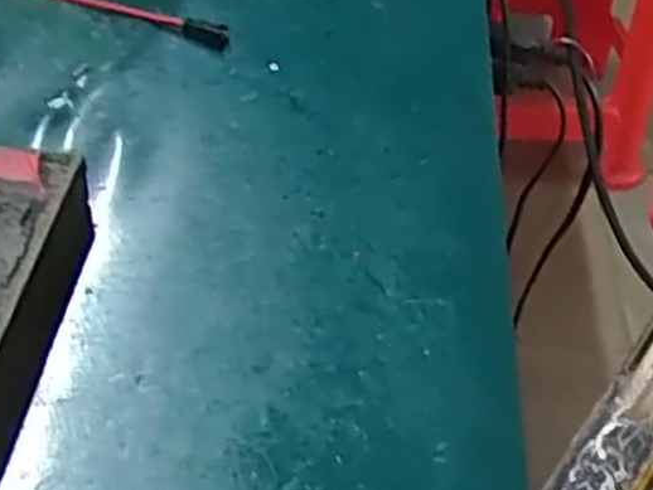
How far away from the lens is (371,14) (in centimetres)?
38.0

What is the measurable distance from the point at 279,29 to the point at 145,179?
110 mm

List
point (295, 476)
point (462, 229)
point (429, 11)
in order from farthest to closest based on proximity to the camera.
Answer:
point (429, 11) → point (462, 229) → point (295, 476)

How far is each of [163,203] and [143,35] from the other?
0.326 feet

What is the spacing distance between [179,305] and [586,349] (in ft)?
3.642

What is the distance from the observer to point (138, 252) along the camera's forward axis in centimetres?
27.0

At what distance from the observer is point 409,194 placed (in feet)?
0.977

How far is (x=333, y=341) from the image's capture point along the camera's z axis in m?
0.250

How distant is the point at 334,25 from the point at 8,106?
0.135 metres

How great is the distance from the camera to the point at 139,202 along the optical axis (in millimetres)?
286

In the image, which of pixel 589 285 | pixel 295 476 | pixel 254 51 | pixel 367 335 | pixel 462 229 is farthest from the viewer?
pixel 589 285

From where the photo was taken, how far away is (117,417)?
0.743ft

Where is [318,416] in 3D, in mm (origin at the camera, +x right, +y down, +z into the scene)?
(-2, 45, 233)

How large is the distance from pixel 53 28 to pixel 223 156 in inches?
4.11

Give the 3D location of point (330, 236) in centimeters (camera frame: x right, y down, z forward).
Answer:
(0.1, -0.3, 28.0)

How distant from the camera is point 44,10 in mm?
362

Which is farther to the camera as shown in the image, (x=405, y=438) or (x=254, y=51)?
(x=254, y=51)

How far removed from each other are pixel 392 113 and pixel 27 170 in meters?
0.138

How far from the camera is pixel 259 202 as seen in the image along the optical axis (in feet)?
0.952

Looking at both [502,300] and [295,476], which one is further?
[502,300]

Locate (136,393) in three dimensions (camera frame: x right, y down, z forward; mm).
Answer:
(-50, 39, 232)

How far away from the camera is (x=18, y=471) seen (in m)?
0.213

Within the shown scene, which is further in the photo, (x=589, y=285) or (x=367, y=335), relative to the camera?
(x=589, y=285)
